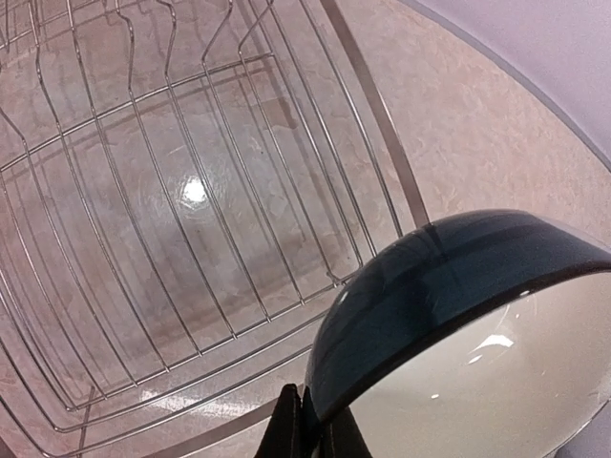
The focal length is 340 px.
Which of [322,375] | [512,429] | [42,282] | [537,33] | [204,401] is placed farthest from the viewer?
[537,33]

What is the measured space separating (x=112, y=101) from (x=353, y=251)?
0.25 meters

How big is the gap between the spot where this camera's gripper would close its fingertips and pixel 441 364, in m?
0.06

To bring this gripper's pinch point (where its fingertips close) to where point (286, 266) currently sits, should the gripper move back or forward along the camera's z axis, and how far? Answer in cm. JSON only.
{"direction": "forward", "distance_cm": 18.8}

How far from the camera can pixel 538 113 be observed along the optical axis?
15.99 inches

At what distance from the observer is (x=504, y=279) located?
54 millimetres

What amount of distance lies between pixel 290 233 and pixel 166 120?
0.14 metres

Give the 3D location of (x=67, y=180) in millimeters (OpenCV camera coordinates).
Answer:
(-189, -39, 219)

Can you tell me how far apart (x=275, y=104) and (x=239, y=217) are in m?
0.10

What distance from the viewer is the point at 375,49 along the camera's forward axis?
12.09 inches

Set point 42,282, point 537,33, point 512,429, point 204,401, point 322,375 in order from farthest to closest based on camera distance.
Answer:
point 537,33 > point 204,401 > point 42,282 > point 512,429 > point 322,375

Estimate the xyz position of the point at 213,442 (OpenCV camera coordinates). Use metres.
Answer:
(-0.086, 0.197, 0.262)

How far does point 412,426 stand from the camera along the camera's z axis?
0.11 m

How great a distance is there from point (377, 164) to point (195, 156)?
164 mm

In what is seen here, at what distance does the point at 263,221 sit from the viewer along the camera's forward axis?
0.900ft

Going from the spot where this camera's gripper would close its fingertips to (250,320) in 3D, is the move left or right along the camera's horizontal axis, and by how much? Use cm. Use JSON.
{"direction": "left", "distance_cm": 4.8}

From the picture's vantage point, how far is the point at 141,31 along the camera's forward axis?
0.763ft

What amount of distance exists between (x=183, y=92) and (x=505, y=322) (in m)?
0.27

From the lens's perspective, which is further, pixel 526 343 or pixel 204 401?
pixel 204 401

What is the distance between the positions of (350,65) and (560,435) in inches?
12.80

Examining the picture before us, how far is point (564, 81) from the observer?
1.262 feet

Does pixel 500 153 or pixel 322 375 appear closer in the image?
pixel 322 375

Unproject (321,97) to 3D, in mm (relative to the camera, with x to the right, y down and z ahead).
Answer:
(13, -119, 288)

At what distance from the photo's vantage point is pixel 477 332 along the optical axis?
0.386 feet

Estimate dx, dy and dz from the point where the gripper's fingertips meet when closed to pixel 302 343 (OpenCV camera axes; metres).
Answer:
(-0.005, 0.050, 0.194)

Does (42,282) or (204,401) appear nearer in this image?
(42,282)

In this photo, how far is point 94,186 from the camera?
0.746 feet
